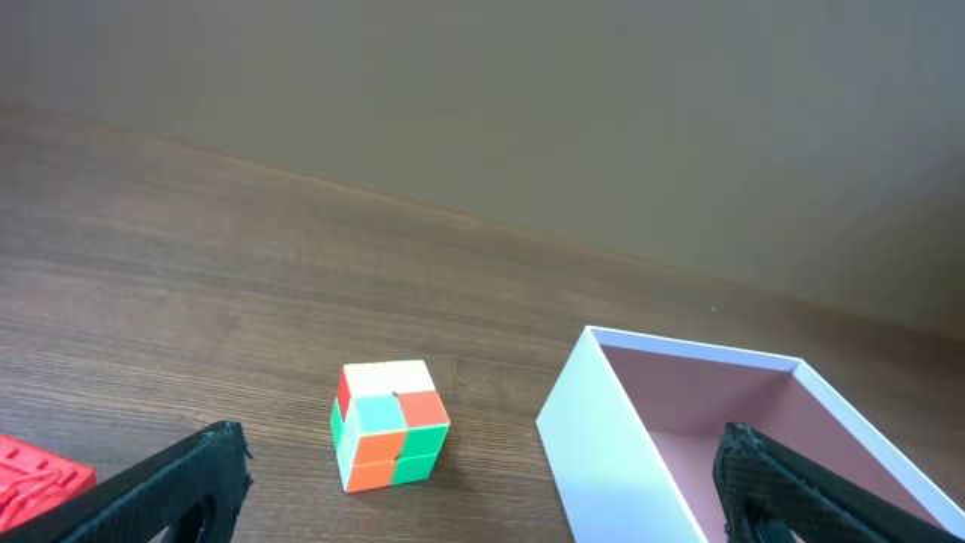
In the end effector's frame, what displacement reaches the red block toy at (41, 480)? [centimeters] left by 14.7, down by 6.1, forward by 4.4
how much do we shift the wrist sideways to center the fingers on the colour cube at (389, 420)
[centimeters] left by 4.8
Along the gripper's forward direction, how far do the fingertips have left to the colour cube at (389, 420)? [centimeters] Digits only. 12.2
